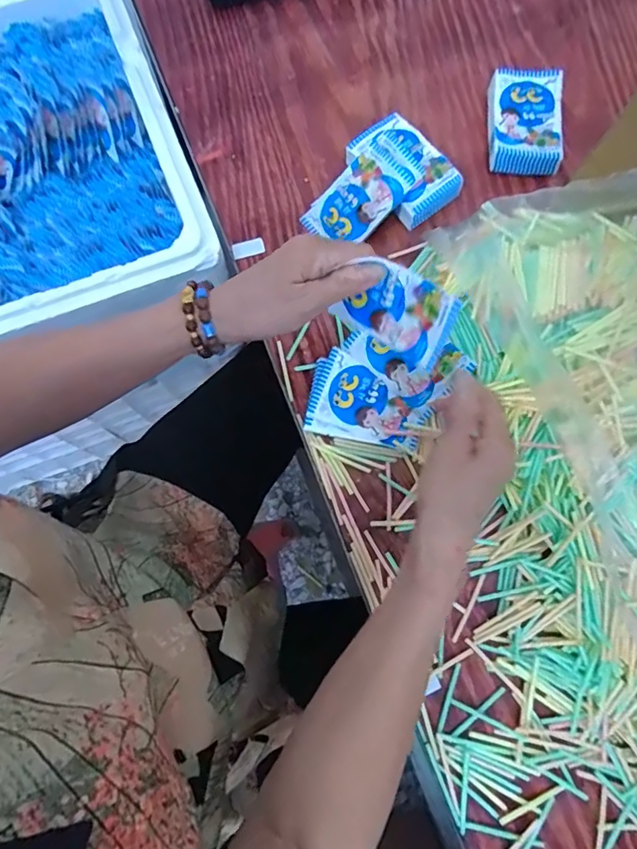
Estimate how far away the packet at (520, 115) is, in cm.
53.3
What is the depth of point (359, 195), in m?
0.50
